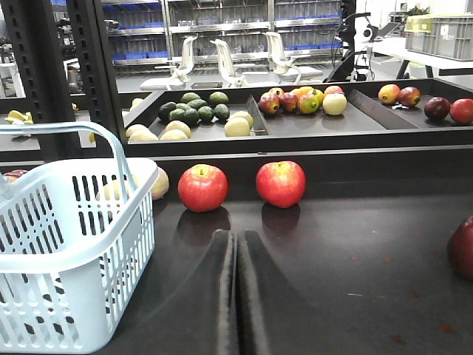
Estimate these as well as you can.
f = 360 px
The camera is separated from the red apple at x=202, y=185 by 27in.
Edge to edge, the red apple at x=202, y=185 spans 4in.
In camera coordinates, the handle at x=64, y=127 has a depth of 16in.
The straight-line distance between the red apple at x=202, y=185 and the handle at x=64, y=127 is 12in.
